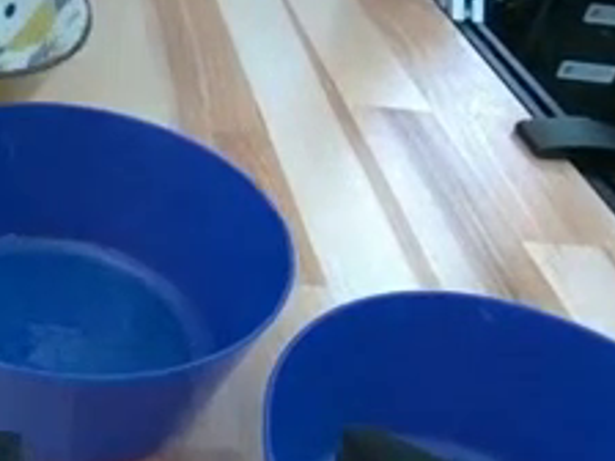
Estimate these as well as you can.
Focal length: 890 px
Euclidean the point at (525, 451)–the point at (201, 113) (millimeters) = 210
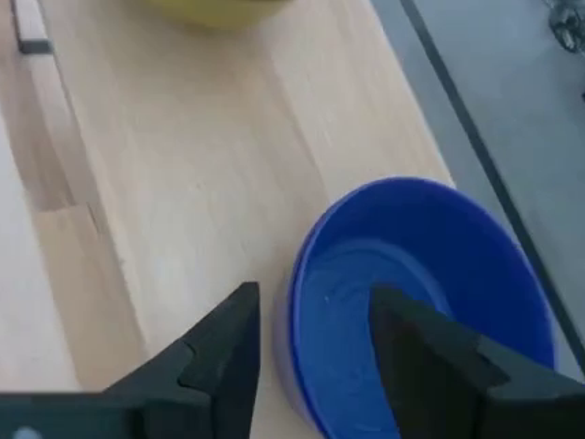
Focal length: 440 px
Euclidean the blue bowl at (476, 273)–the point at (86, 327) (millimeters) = 241
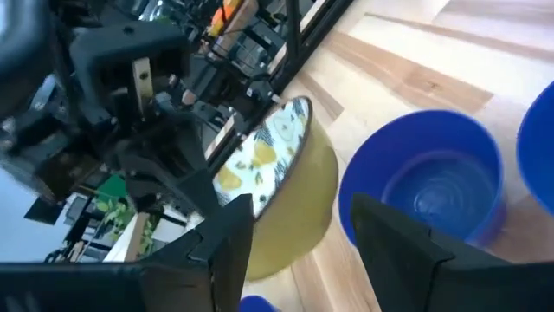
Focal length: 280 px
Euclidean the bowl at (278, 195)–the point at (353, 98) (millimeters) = 279
